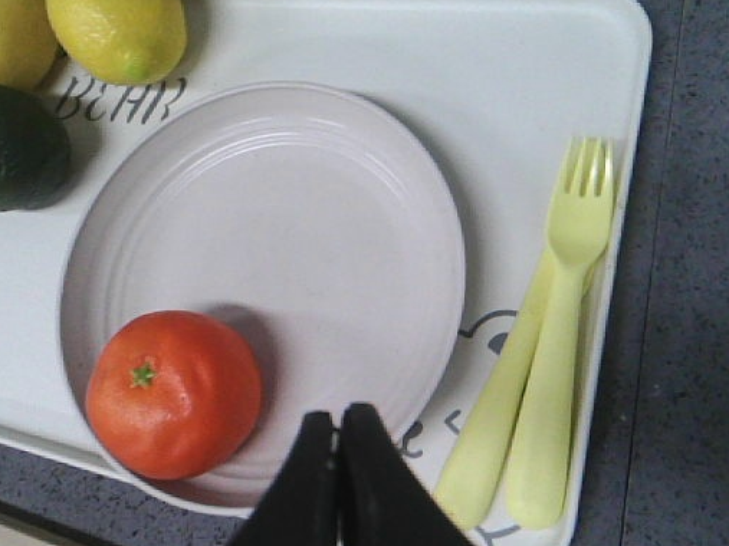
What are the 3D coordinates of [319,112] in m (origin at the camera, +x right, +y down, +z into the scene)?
(-0.022, -0.080, 0.354)

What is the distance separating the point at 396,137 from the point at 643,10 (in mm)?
125

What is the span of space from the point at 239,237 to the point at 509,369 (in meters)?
0.148

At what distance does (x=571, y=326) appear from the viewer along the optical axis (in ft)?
0.941

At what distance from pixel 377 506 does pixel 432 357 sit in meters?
0.225

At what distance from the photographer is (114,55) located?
1.129ft

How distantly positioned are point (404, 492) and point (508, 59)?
0.949 ft

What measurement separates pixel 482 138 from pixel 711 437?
0.156 m

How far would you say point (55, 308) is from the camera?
372 millimetres

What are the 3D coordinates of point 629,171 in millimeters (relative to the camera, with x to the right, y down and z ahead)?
(109, -42, 298)

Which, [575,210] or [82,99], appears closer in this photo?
[575,210]

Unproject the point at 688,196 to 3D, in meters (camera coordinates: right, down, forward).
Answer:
(0.135, -0.032, 0.303)

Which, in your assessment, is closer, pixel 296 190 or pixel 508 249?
pixel 508 249

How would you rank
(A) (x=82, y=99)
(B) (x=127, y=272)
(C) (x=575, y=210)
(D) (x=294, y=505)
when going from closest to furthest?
(D) (x=294, y=505), (C) (x=575, y=210), (B) (x=127, y=272), (A) (x=82, y=99)

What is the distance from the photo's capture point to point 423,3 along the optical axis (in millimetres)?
356

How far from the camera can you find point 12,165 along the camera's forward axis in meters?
0.346

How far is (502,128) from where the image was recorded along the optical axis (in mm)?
330

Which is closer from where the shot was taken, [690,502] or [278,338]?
[690,502]

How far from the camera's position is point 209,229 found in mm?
361

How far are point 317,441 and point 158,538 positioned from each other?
260 millimetres

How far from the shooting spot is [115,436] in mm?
281

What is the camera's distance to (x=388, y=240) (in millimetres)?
331

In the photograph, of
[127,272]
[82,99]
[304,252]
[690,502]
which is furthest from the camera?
[82,99]
